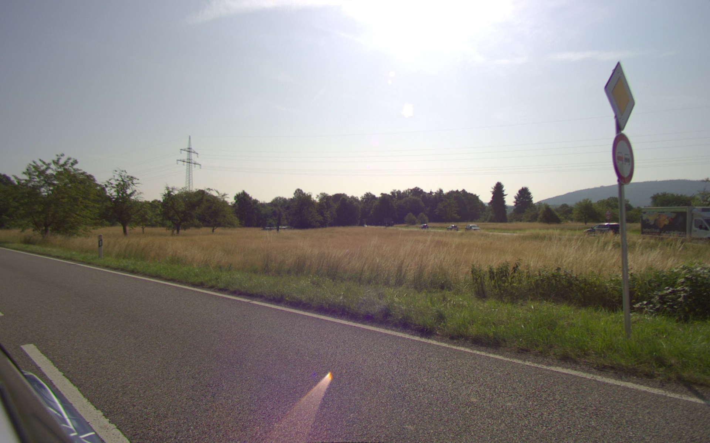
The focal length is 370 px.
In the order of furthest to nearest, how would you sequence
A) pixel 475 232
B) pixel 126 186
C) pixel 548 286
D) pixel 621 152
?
pixel 475 232 > pixel 126 186 > pixel 548 286 > pixel 621 152

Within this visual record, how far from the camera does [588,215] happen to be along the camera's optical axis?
79.7 metres

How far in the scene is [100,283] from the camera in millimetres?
8862

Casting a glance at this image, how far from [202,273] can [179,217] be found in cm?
4803

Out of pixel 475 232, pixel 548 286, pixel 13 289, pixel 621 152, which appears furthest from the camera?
pixel 475 232

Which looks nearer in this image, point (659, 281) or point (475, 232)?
point (659, 281)

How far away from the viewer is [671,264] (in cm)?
616

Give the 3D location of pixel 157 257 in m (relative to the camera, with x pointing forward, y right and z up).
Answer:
(13.90, -7.22, -1.37)

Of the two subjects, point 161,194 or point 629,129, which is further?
point 161,194

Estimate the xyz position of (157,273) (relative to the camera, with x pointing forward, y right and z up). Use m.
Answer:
(9.89, -5.14, -1.40)

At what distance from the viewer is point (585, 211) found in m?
79.5

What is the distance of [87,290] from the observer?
7.90 metres

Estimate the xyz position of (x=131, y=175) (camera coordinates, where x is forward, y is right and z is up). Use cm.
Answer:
(4299, -2541, 506)

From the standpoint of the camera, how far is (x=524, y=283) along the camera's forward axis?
7.01m

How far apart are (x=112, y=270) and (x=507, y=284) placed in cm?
1112

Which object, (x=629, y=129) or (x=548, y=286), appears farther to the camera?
(x=548, y=286)

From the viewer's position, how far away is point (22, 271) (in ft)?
36.4

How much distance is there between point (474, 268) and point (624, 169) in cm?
344

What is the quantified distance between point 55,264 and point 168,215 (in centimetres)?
4253

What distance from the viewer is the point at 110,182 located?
4199 cm

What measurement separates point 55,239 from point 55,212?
4690mm

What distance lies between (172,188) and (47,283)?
44.6 metres

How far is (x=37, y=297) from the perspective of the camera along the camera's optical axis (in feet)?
24.1
